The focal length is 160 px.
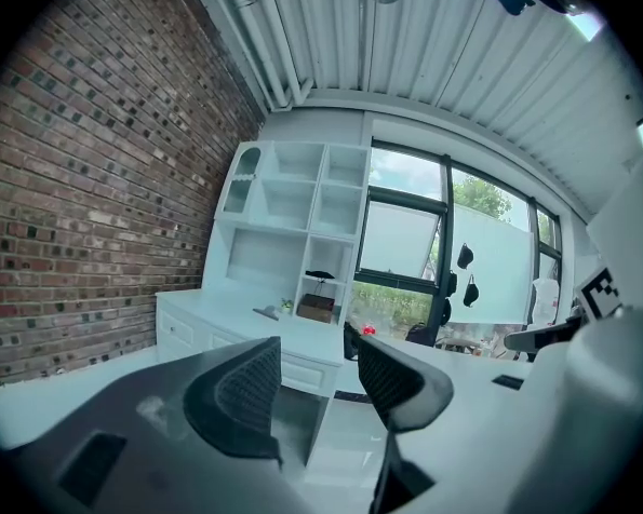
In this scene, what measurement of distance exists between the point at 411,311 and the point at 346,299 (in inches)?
38.99

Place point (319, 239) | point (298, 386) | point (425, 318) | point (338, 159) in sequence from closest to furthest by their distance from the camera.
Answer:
point (298, 386) → point (319, 239) → point (338, 159) → point (425, 318)

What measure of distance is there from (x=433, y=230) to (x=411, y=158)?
33.87 inches

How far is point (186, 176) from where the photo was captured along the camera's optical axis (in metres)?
0.786

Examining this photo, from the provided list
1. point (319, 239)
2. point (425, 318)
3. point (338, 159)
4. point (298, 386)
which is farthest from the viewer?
point (425, 318)

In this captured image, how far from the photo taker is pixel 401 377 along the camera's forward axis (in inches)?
2.20

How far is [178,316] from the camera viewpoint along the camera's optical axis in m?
0.598

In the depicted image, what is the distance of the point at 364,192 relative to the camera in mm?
908

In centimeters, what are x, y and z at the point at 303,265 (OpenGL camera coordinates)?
(-10.3, -4.6, -90.7)

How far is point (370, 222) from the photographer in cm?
157.2

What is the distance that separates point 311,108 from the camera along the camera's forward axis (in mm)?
1373

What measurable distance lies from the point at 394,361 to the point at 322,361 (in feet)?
1.788

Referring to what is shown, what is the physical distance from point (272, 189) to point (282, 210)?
6.74 inches

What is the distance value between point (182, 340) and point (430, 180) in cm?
244.3

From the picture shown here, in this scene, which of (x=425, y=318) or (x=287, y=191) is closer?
(x=287, y=191)

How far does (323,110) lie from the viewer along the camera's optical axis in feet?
4.459

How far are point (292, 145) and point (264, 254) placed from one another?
2.806ft

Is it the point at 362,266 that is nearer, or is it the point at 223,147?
the point at 223,147

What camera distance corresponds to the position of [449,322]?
1.379 meters

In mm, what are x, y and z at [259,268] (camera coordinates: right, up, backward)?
(-500, -93, -1272)

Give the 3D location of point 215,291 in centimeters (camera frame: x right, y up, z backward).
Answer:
(-74.3, -24.1, -101.1)

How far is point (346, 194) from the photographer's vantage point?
3.352 ft

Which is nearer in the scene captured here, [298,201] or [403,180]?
[298,201]
